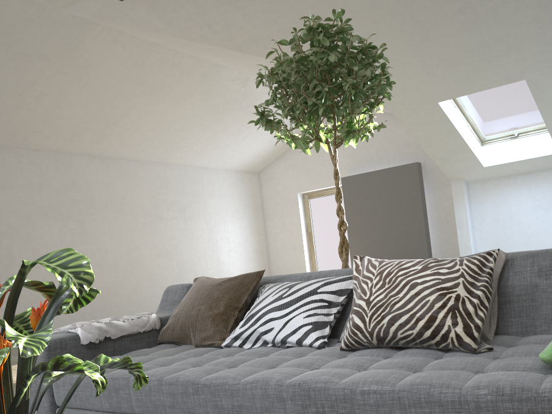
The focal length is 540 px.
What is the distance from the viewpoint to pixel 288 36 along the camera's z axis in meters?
5.99

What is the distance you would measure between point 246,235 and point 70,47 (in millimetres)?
5753

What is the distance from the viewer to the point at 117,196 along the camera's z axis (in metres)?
9.18

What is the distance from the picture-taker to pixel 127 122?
850cm

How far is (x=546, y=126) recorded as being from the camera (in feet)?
22.4

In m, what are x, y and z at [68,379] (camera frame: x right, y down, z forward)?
(-0.83, 0.69, 2.19)

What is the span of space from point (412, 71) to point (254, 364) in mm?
5120

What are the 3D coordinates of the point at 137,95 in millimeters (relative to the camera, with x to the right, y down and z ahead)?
(-1959, -1567, 8015)

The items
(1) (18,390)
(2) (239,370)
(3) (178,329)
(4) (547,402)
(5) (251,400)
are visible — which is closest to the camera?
(1) (18,390)

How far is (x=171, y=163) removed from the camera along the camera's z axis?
1023cm

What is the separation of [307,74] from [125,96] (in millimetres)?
5746

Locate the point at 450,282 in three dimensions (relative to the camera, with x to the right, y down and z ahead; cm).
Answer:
(56, 24, 169)

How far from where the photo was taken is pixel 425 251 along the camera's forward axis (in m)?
9.48

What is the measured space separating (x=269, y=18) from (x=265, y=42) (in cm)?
38

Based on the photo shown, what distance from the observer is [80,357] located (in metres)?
2.41

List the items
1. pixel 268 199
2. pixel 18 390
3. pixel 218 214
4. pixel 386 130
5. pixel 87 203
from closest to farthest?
pixel 18 390 → pixel 87 203 → pixel 386 130 → pixel 218 214 → pixel 268 199

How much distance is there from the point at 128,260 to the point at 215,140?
2670 mm

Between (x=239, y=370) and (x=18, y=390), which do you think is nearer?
(x=18, y=390)

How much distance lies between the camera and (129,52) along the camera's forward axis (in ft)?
23.5

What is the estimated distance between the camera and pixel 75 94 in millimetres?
7484

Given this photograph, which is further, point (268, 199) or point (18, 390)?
point (268, 199)

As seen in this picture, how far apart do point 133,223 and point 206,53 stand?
3.50 metres

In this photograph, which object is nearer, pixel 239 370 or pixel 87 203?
pixel 239 370
